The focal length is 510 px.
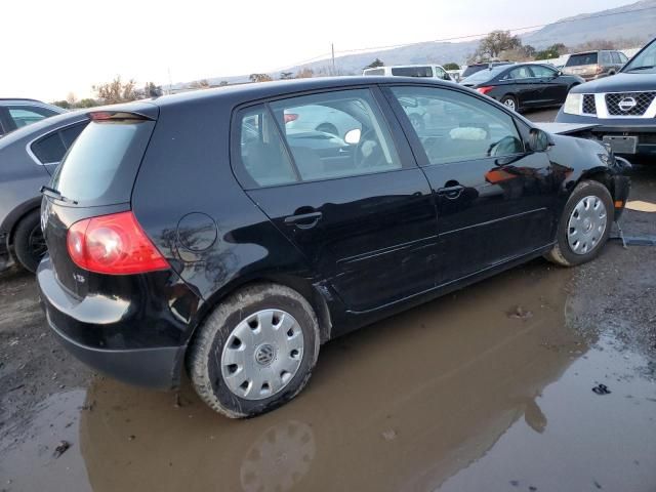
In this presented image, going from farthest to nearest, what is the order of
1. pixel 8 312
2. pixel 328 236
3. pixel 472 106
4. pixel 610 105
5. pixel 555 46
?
pixel 555 46 → pixel 610 105 → pixel 8 312 → pixel 472 106 → pixel 328 236

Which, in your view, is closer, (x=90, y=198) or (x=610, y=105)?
(x=90, y=198)

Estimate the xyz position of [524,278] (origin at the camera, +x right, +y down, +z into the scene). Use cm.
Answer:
(154, 25, 398)

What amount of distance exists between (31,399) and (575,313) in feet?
11.1

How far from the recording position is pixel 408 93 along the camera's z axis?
10.2 ft

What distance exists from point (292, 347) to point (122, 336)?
0.81 metres

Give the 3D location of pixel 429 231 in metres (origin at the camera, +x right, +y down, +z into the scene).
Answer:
(0.60, -0.09, 2.98)

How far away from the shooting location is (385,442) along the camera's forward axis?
7.72ft

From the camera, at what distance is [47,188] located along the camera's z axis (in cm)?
271

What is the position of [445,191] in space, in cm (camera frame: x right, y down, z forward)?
(70, -33, 302)

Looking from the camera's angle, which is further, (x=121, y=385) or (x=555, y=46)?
(x=555, y=46)

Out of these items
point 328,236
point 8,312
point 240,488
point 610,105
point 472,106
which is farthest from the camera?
point 610,105

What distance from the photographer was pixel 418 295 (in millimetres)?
3066

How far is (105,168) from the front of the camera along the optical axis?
7.59 ft

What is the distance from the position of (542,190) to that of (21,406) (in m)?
3.53

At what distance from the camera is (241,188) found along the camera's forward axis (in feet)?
7.81

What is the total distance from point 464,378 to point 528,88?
13.6 m

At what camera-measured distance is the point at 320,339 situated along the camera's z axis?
9.05ft

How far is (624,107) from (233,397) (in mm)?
5582

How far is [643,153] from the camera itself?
18.1ft

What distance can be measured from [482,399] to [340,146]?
156 centimetres

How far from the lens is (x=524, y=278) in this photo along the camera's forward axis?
3.98 meters
